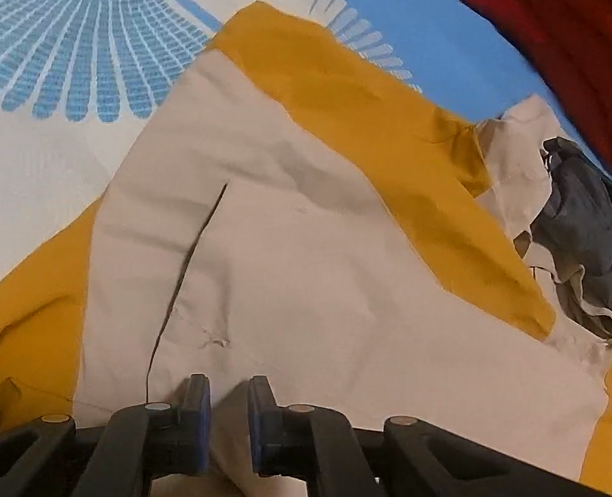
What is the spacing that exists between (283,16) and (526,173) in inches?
7.65

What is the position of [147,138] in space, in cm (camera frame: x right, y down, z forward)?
(-7.1, -5.1, 20.1)

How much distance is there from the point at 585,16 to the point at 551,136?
238 millimetres

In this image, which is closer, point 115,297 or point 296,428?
point 296,428

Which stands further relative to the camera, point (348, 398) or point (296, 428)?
point (348, 398)

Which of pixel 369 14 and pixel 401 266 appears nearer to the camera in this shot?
pixel 401 266

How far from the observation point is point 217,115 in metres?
0.22

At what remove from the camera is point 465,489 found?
2.63 inches

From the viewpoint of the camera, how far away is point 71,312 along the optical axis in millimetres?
148

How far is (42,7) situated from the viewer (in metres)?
0.22

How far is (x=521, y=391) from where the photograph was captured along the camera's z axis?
0.878 ft

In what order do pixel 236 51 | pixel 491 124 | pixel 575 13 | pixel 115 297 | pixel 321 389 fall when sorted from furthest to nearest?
pixel 575 13, pixel 491 124, pixel 236 51, pixel 321 389, pixel 115 297

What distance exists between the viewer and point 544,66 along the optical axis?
22.83 inches

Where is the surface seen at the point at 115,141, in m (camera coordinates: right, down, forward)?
(-0.089, -0.052, 0.207)

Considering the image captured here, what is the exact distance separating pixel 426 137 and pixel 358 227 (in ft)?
0.43

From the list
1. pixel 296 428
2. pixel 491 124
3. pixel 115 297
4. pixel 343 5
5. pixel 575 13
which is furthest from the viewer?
pixel 575 13

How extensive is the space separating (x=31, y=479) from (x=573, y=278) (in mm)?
401

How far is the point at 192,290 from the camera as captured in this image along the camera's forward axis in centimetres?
17.8

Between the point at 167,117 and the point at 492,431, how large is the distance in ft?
0.81

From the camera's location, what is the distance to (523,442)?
25.9cm

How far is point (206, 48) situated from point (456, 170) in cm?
17.8

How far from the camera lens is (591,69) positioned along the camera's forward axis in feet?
1.75

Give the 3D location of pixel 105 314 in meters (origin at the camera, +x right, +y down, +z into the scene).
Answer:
(-0.072, 0.024, 0.158)
